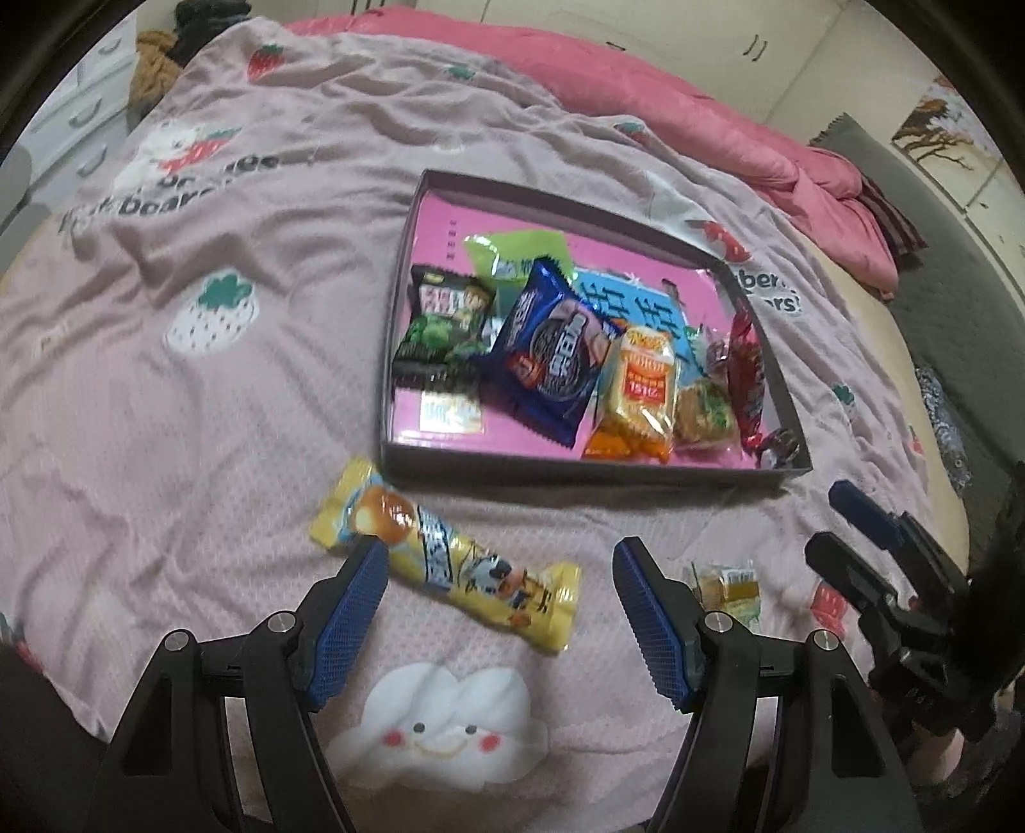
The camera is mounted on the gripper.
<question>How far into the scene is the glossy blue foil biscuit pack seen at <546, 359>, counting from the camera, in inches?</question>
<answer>The depth is 7.6 inches.</answer>
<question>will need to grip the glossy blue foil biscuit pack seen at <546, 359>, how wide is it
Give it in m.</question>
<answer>Best guess: 0.055 meters.</answer>
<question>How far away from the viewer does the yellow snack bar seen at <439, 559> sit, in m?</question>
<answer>0.148 meters, roughly.</answer>
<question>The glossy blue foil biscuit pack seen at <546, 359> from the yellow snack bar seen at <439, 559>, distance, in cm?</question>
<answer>Around 10.7 centimeters.</answer>
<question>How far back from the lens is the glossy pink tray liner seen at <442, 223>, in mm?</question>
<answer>The camera is 254 millimeters from the glossy pink tray liner seen at <442, 223>.</answer>
